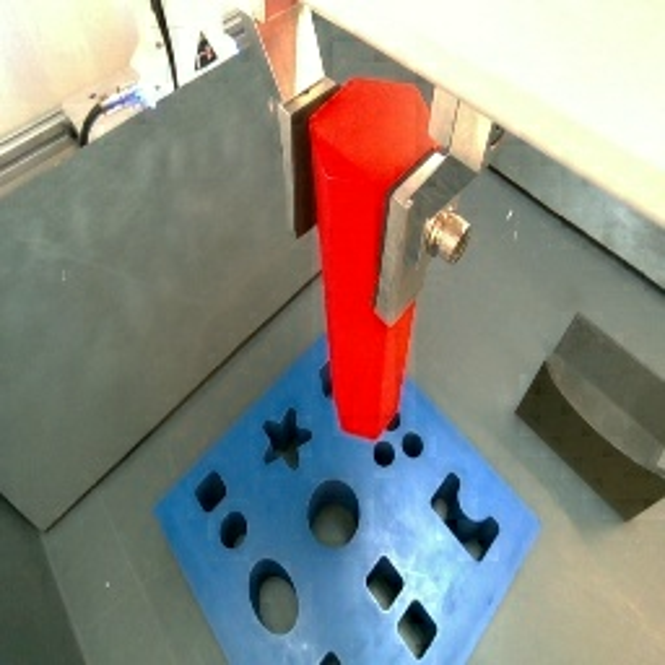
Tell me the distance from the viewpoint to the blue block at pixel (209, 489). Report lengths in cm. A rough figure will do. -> 36 cm
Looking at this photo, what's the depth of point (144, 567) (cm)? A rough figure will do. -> 37 cm
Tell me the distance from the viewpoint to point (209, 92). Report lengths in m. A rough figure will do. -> 0.43 m
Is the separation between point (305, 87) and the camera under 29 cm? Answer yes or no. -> yes
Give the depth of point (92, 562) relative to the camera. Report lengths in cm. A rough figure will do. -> 37 cm
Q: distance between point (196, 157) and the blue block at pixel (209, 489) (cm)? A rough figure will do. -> 26 cm
